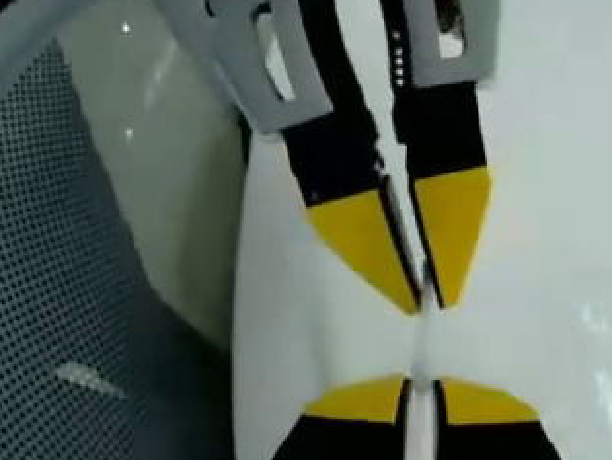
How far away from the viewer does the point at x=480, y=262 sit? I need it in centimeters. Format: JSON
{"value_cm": 22.3}

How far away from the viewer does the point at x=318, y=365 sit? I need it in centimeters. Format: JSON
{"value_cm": 20.0}

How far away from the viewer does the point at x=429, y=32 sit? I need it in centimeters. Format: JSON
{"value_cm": 9.1}

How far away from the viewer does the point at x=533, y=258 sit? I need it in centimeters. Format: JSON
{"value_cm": 22.1}

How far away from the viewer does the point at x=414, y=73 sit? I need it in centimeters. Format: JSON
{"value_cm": 9.7}

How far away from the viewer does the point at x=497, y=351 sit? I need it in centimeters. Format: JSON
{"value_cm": 19.5}

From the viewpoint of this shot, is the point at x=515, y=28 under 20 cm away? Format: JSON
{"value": false}

